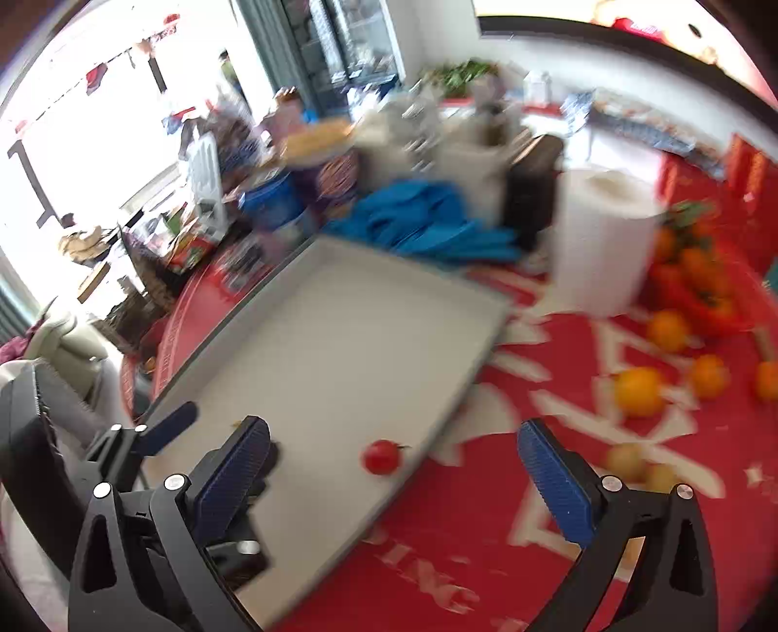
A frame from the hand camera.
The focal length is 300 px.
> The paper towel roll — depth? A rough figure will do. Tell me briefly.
About 0.16 metres.
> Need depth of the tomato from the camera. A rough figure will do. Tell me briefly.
Roughly 0.16 metres from the viewpoint.
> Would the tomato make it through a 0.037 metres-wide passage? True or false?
True.
